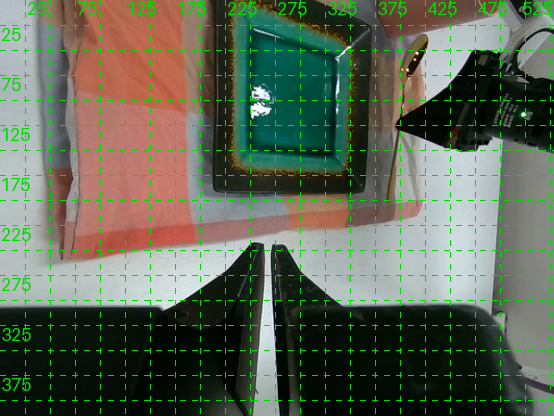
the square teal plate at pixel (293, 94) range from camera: 36.8cm
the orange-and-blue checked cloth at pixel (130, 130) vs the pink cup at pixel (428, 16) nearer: The orange-and-blue checked cloth
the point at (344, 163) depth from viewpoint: 41.4cm
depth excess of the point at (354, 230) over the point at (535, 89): 14.6cm
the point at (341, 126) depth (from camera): 40.9cm
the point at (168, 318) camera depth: 4.1cm
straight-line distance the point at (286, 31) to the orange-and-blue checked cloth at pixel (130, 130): 19.5cm
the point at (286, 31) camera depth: 35.3cm
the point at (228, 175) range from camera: 32.3cm
